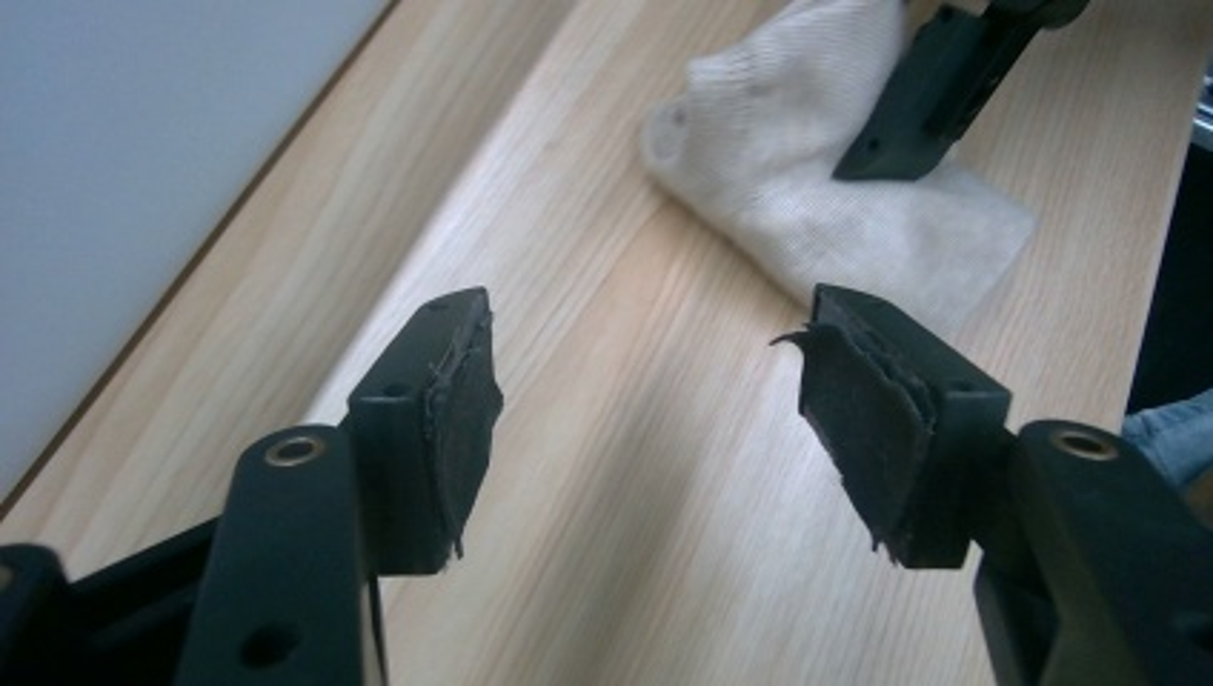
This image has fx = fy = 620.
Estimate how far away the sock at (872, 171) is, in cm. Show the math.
Real span: about 7.9 cm
Edge pixels: (726, 49), (1000, 279)
Apparent span = sqrt((1000 - 726)^2 + (279 - 49)^2) = 358 px
Depth = focal length * real span / apparent span = 620 * 7.9 / 358 = 13.7 cm
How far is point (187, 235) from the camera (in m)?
0.143
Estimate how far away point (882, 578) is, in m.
0.137
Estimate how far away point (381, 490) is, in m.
0.079
